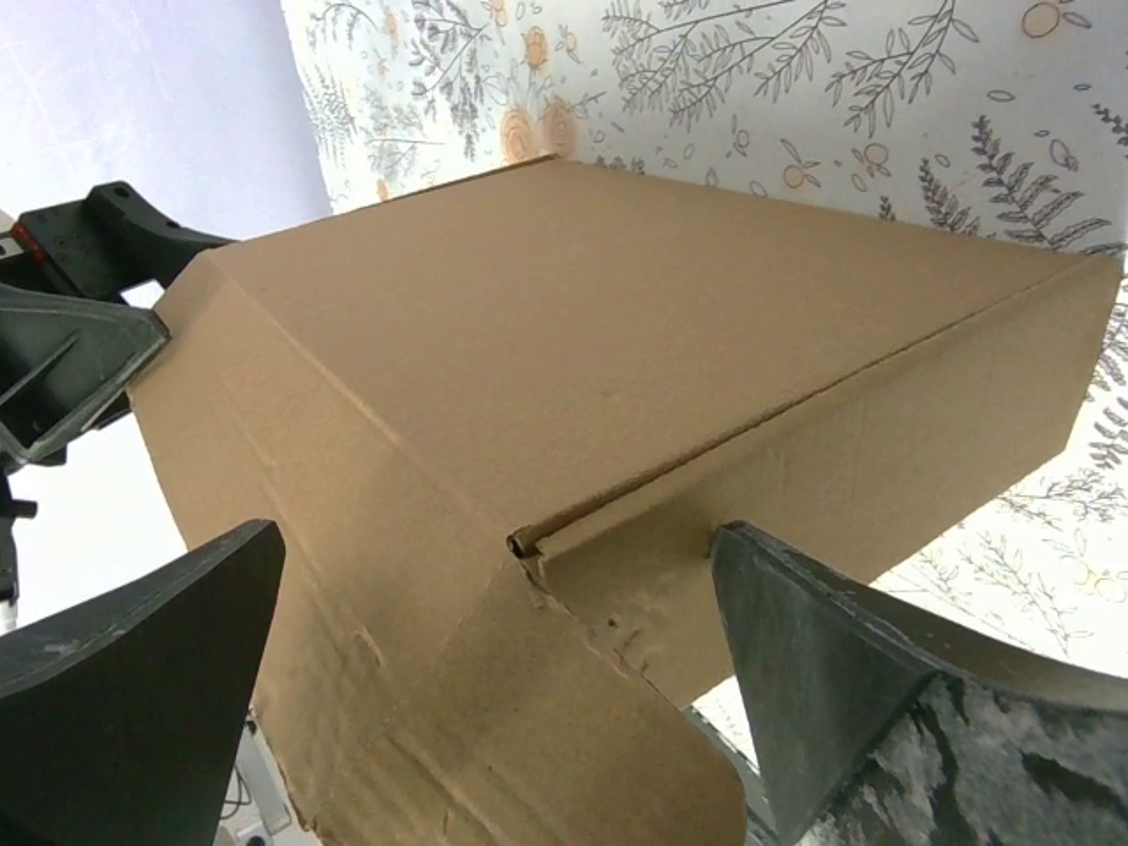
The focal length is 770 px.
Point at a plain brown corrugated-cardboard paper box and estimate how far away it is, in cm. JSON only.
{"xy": [547, 365], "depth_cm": 17.4}
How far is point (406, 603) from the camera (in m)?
0.13
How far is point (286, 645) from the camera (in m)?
0.16
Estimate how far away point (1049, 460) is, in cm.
21.9
